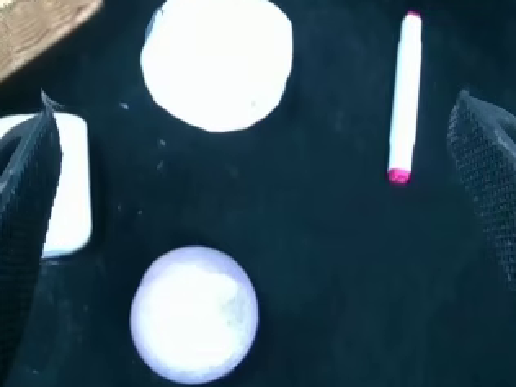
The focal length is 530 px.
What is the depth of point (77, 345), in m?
0.28
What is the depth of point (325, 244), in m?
0.34
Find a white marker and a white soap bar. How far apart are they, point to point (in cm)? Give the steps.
White marker: pixel (409, 53), depth ≈ 41.0 cm
White soap bar: pixel (219, 48), depth ≈ 35.5 cm
Offset across the image ≈ 14.8 cm
Depth offset = 41.0 − 35.5 = 5.5 cm
Total distance = √(offset across the image² + depth offset²) = √(14.8² + 5.5²) = 15.8 cm
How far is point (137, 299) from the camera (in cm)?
26.9
